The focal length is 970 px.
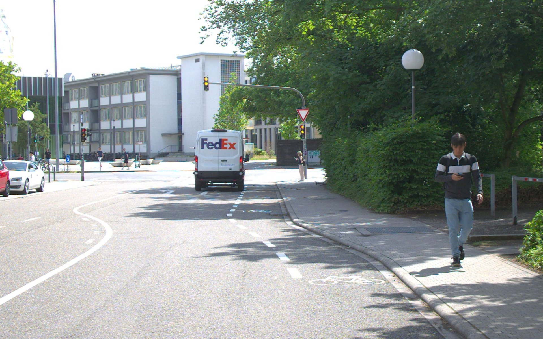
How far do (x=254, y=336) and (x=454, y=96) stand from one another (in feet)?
71.2

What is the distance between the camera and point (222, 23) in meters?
43.9

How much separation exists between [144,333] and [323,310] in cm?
197

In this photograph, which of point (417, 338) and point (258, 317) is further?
point (258, 317)

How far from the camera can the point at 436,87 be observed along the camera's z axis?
30.4 m

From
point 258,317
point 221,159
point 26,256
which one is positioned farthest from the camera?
point 221,159

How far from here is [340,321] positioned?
893 centimetres

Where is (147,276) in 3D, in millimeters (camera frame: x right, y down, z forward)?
(-1517, 1364, 12054)

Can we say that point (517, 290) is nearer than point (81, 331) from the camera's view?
No

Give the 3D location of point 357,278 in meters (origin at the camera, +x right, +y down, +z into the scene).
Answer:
(1.09, 1.37, 11.92)

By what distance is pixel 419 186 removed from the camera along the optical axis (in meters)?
22.4

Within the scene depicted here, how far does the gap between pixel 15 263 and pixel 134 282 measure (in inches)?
105

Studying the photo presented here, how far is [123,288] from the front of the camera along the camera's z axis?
11023 mm

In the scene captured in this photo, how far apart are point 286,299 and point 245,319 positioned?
1112 millimetres

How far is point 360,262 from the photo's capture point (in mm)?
13640

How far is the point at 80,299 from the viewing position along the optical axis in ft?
33.5

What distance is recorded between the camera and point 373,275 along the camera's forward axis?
39.9 feet

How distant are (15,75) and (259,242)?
134 ft

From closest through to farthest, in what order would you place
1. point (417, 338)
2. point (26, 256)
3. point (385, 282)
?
1. point (417, 338)
2. point (385, 282)
3. point (26, 256)

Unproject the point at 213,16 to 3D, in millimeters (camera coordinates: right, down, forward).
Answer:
(-2646, -6931, 45272)

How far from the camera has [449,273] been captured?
469 inches

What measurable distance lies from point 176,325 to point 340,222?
12.0m

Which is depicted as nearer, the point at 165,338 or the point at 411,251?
the point at 165,338
